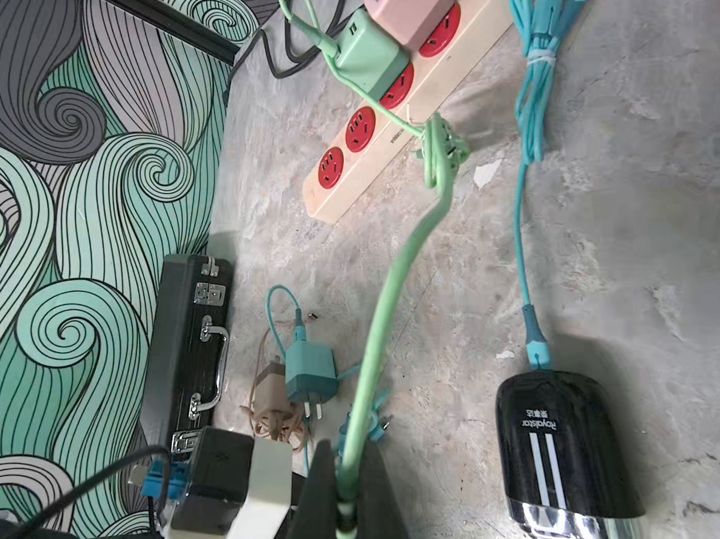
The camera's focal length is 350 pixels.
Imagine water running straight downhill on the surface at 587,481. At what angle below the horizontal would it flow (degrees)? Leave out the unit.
22
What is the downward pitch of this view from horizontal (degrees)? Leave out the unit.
43
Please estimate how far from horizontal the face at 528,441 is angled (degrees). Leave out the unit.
4
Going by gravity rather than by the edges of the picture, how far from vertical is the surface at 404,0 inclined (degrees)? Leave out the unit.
3
